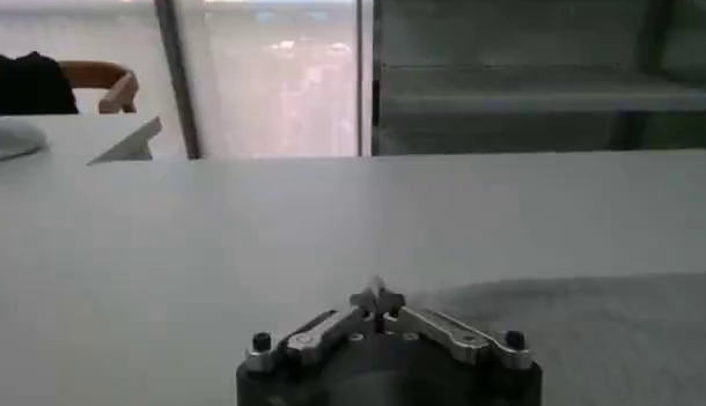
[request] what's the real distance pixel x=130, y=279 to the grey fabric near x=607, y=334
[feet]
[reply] 0.9
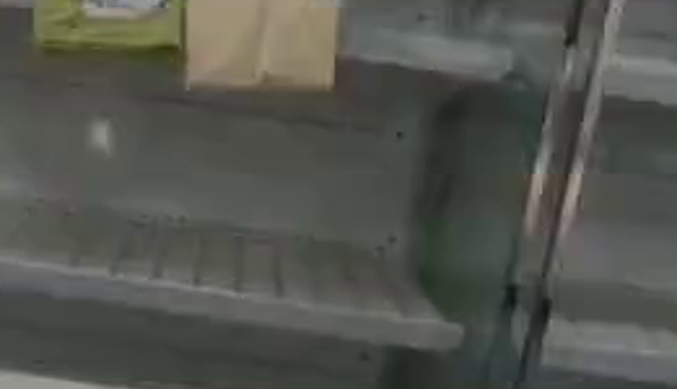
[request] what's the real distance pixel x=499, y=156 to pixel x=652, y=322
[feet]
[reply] 1.4
